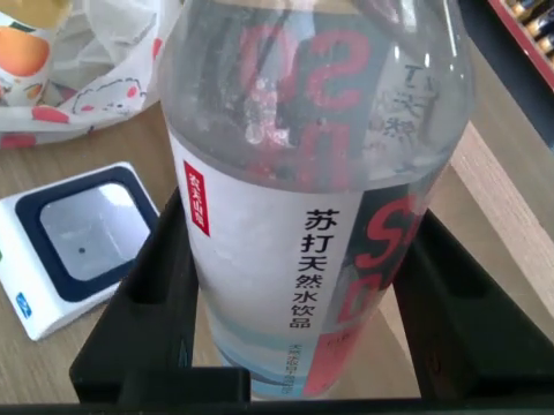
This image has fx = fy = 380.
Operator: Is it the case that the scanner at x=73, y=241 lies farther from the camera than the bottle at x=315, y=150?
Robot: Yes.
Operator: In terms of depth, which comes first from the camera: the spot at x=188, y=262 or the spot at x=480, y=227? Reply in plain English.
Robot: That's the spot at x=188, y=262.
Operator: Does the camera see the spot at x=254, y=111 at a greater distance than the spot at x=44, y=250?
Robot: No.
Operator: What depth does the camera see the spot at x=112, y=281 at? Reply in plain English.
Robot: I'd say 0.271 m.
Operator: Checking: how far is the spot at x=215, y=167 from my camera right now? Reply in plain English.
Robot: Roughly 0.063 m from the viewpoint.
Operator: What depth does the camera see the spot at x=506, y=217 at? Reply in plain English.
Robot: About 0.261 m from the camera.
